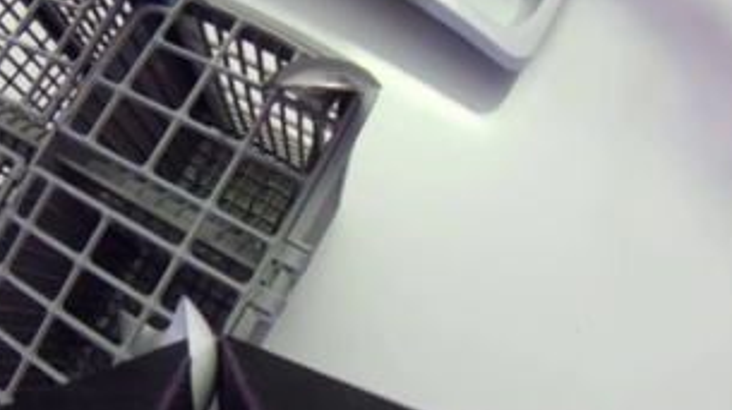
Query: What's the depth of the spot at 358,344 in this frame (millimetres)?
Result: Depth: 241 millimetres.
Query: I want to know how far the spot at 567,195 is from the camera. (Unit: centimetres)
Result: The spot at 567,195 sits about 27 centimetres away.
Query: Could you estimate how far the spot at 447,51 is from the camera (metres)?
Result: Approximately 0.28 metres.
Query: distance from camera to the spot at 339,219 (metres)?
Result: Roughly 0.25 metres.
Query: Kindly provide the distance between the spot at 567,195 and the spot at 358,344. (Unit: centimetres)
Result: Close to 13 centimetres.
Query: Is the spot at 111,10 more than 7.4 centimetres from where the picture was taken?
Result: Yes.
